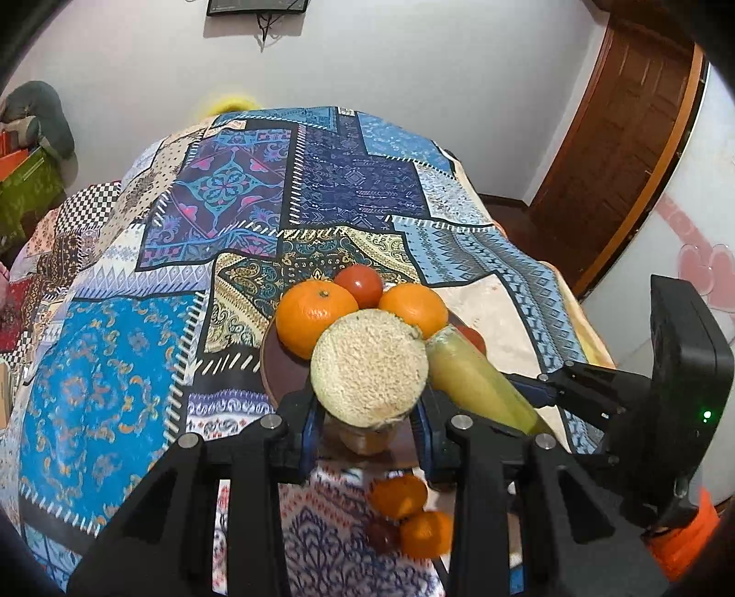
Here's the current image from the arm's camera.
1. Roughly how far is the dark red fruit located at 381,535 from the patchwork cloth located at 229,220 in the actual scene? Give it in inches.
14.1
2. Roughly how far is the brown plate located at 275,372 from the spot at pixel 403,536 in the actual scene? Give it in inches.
5.8
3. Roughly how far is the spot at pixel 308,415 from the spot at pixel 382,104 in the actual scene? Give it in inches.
57.2
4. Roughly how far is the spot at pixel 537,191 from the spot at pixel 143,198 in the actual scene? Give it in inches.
93.5
